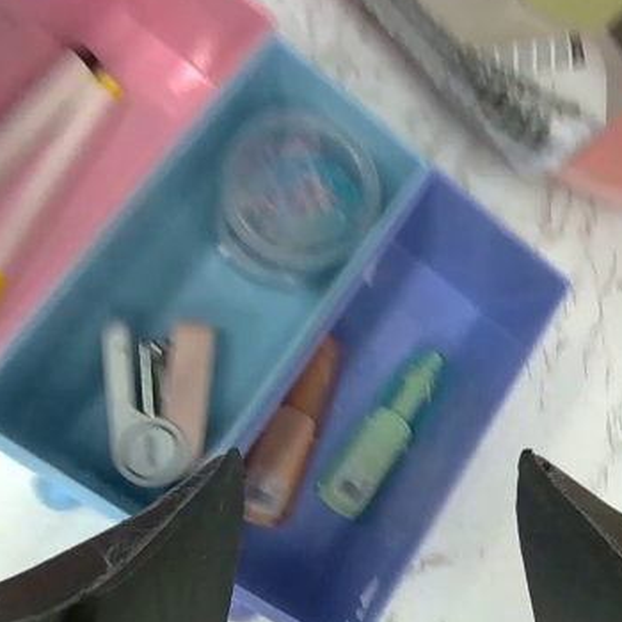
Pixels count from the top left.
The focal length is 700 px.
[request] How far would the fingers have to move in a straight line to touch the pink bin seen at (155, 13)?
[reply] 24.0 centimeters
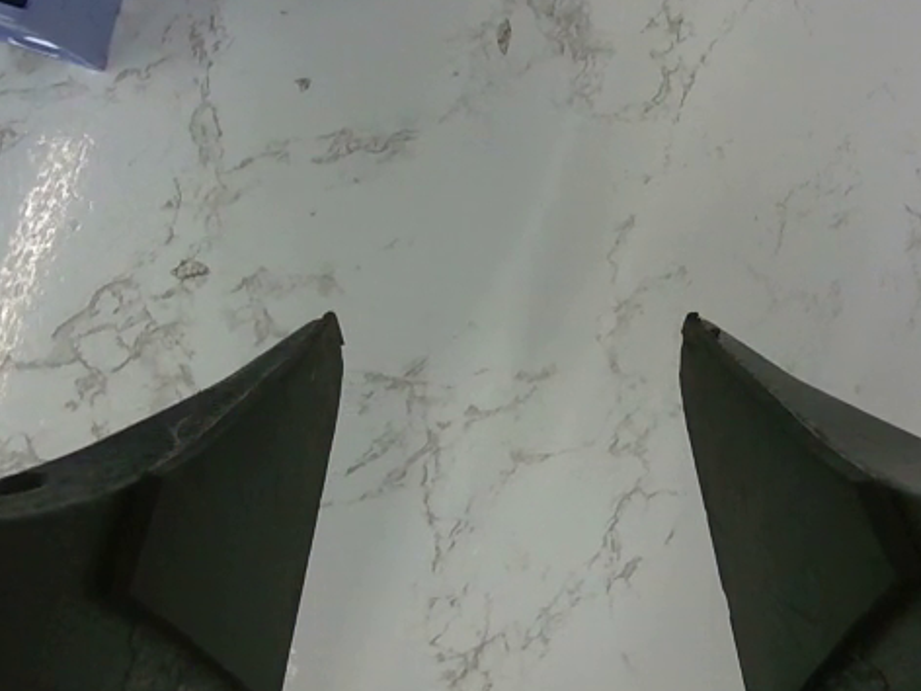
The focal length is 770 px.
[request] How far would the fingers have to move in a straight line to touch the purple-blue bin seen at (65, 16)?
[reply] 18.0 centimeters
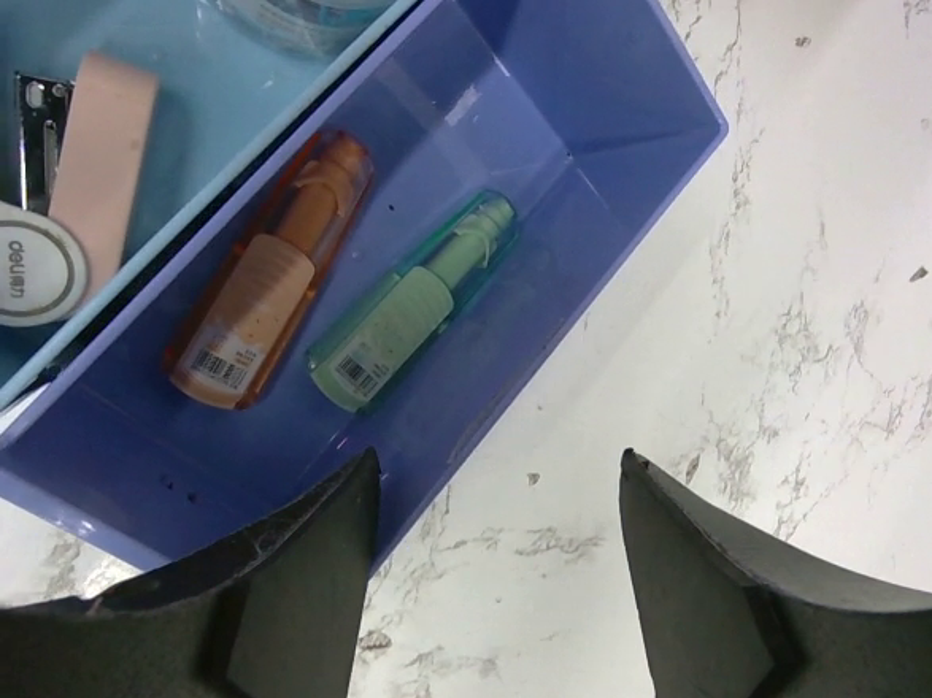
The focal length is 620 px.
[request] How far would the fingers have to move in a straight line to touch the purple-blue bin seen at (573, 107)?
[reply] 12.2 centimeters
